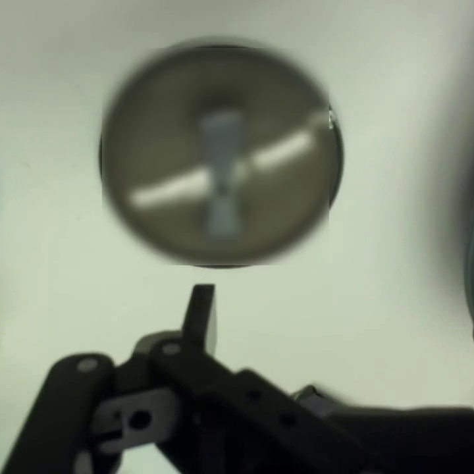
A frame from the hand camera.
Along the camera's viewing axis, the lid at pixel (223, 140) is twenty-two centimetres out.
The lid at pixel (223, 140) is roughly eleven centimetres across.
